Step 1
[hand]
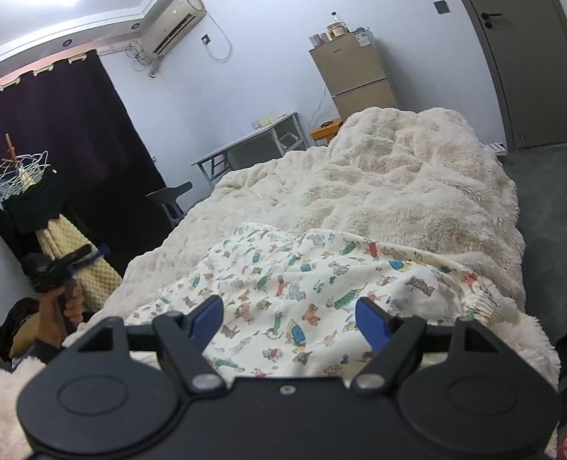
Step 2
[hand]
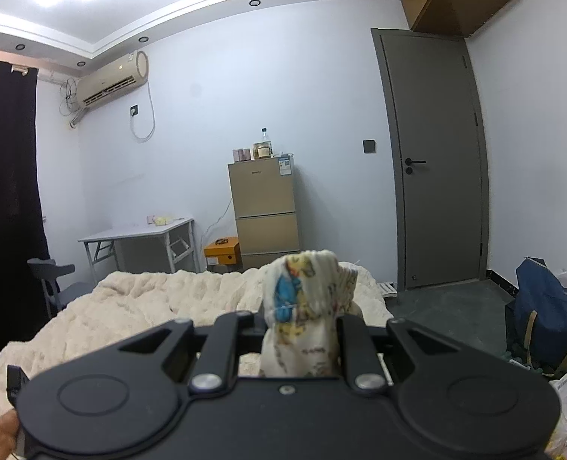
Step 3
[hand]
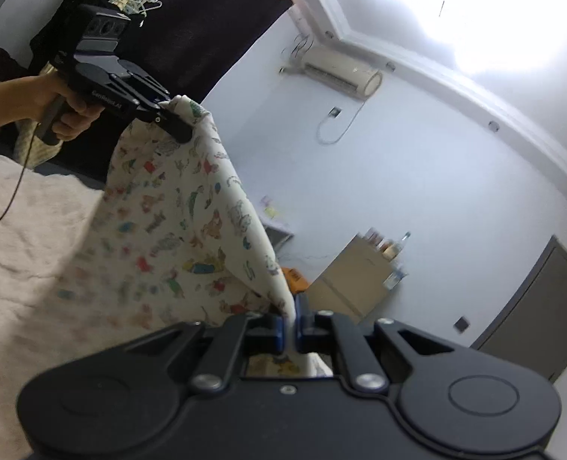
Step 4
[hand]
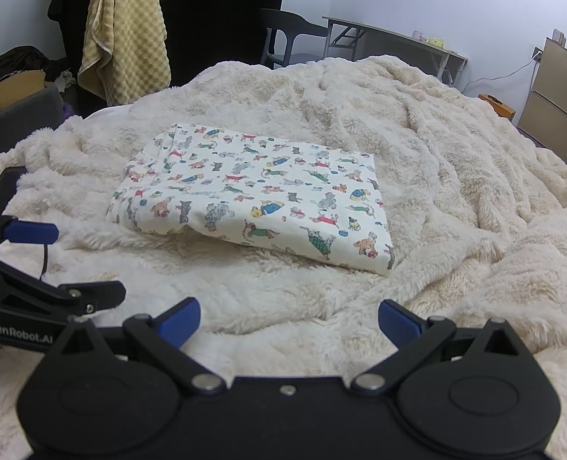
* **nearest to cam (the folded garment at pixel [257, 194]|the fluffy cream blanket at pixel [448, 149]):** folded garment
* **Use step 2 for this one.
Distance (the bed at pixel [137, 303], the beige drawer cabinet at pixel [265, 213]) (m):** 0.93
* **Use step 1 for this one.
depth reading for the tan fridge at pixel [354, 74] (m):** 1.45
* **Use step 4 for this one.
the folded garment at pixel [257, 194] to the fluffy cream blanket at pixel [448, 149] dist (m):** 0.39
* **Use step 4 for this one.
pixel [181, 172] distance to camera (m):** 0.31
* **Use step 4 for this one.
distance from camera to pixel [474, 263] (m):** 0.24
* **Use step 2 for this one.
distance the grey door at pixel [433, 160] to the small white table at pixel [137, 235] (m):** 2.25
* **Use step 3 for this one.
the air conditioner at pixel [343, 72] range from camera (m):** 2.26
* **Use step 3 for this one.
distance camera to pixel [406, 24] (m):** 1.61
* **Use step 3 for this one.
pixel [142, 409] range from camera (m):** 0.04
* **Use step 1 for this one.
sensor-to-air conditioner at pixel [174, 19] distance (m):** 1.94
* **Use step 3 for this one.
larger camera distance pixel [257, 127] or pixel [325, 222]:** pixel [257, 127]
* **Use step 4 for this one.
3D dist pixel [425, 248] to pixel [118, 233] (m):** 0.30
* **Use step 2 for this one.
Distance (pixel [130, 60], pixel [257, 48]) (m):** 1.19
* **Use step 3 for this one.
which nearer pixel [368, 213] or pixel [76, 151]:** pixel [76, 151]
